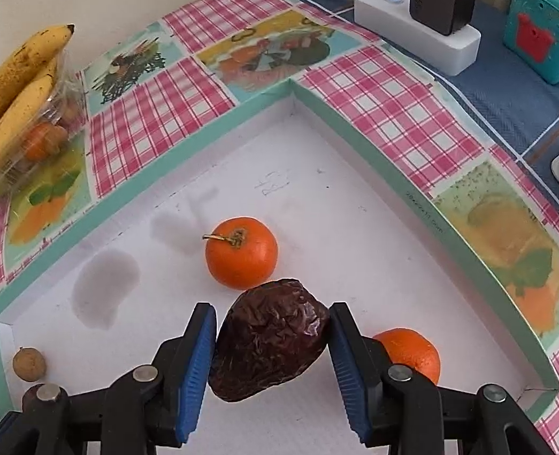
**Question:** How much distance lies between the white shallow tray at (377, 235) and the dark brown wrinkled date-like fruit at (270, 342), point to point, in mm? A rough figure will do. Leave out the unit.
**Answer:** 95

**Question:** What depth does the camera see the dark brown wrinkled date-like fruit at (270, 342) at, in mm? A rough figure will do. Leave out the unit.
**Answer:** 101

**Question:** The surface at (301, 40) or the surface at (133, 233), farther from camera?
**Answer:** surface at (301, 40)

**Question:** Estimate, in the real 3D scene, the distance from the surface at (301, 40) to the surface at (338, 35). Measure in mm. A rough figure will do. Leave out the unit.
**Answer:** 32

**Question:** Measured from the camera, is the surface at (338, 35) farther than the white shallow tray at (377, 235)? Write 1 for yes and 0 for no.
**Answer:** 1

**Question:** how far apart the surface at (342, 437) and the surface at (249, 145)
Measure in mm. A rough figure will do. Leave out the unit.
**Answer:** 179

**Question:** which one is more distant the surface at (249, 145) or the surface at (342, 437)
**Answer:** surface at (249, 145)

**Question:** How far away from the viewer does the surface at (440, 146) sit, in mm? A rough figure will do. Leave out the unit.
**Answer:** 191

